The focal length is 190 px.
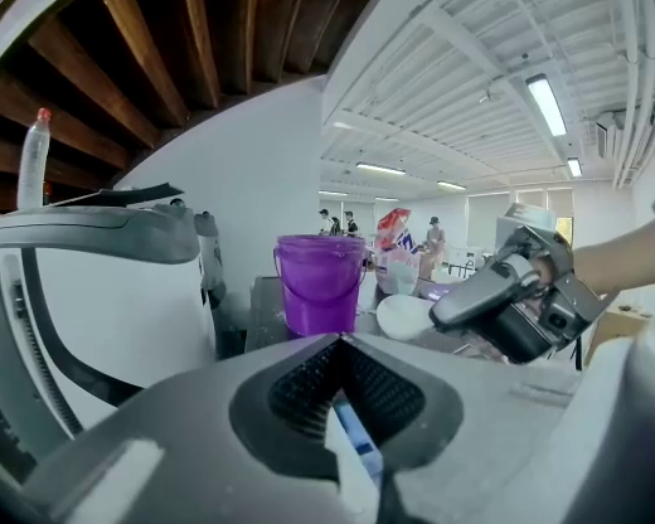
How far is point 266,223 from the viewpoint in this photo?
1476 mm

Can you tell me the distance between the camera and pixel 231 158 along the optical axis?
4.040 ft

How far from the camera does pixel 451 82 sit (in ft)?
3.836

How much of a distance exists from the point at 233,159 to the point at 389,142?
2.596m

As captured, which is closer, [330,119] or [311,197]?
[311,197]

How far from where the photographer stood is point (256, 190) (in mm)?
1378

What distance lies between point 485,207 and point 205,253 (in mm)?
5884

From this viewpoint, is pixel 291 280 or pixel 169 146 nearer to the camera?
pixel 291 280

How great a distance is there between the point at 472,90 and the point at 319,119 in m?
1.660

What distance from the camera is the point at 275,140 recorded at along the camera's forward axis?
1324 millimetres

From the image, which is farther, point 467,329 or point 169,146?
point 169,146

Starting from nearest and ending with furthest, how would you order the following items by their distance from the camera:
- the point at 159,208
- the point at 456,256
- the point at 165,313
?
the point at 165,313
the point at 159,208
the point at 456,256

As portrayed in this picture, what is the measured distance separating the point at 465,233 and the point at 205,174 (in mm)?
5621

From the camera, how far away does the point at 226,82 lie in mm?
908

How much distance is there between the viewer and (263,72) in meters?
0.989

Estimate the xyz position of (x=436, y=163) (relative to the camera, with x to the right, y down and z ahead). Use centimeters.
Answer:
(228.7, -203.7, 330.3)

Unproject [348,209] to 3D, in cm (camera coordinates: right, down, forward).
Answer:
(52.8, -133.0, 469.3)

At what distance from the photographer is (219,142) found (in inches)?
45.72

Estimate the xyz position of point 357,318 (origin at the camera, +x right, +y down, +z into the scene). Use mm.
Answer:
(59, 115, 382)

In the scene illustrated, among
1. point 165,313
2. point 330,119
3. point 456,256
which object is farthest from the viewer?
point 456,256

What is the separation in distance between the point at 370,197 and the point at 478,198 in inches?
119.07

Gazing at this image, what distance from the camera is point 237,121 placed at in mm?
1159

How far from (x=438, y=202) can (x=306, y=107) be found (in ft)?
15.806
